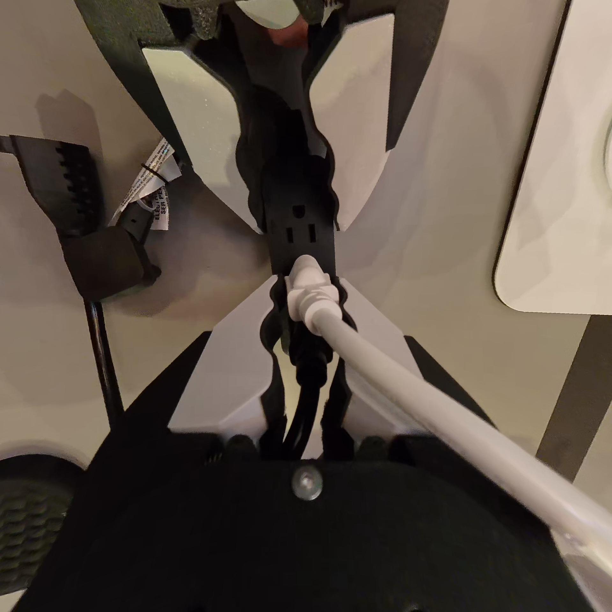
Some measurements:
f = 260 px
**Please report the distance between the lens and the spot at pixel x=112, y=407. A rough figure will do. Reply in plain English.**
It's roughly 17 cm from the lens.

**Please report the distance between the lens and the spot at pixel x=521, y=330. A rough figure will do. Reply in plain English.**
It's roughly 19 cm from the lens.

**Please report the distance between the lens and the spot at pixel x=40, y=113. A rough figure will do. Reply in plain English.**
It's roughly 14 cm from the lens.

